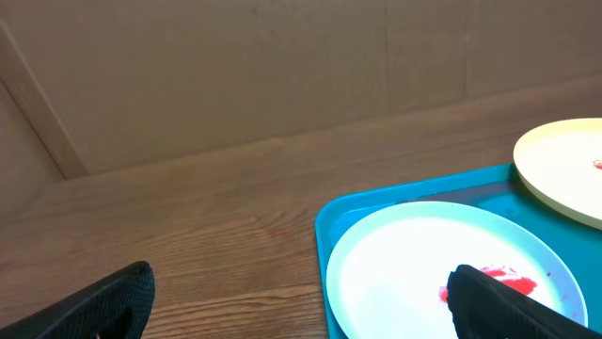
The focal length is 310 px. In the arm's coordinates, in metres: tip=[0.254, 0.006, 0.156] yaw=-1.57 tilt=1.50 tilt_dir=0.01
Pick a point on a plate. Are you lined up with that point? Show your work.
Plate: pixel (398, 252)
Spot straight below the gripper: below the picture
Error right in the picture ≈ 0.067 m
Error up in the picture ≈ 0.152 m
Picture right, in the arm's axes = (cos(yaw), sin(yaw)) = (cos(-1.57), sin(-1.57)) = (0.001, -1.000)
Picture up, in the arm's axes = (-sin(yaw), cos(yaw)) = (1.000, 0.001)
Move = error right * picture right + error up * picture up = 0.067 * (0.001, -1.000) + 0.152 * (1.000, 0.001) = (0.152, -0.067) m
Goal = tip + move = (0.254, 0.006) + (0.152, -0.067) = (0.406, -0.061) m
Length of the move = sqrt(0.152^2 + (-0.067)^2) = 0.166 m
Lined up (within 0.02 m)? 0.166 >= 0.02, so no
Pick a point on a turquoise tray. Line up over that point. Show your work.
Turquoise tray: pixel (487, 188)
Spot straight below the gripper: below the picture
Error right in the picture ≈ 0.192 m
Error up in the picture ≈ 0.231 m
Picture right, in the arm's axes = (cos(yaw), sin(yaw)) = (cos(-1.57), sin(-1.57)) = (0.001, -1.000)
Picture up, in the arm's axes = (-sin(yaw), cos(yaw)) = (1.000, 0.001)
Move = error right * picture right + error up * picture up = 0.192 * (0.001, -1.000) + 0.231 * (1.000, 0.001) = (0.231, -0.192) m
Goal = tip + move = (0.254, 0.006) + (0.231, -0.192) = (0.485, -0.186) m
Length of the move = sqrt(0.231^2 + (-0.192)^2) = 0.300 m
Lined up before moving (within 0.02 m)? 0.300 >= 0.02, so no
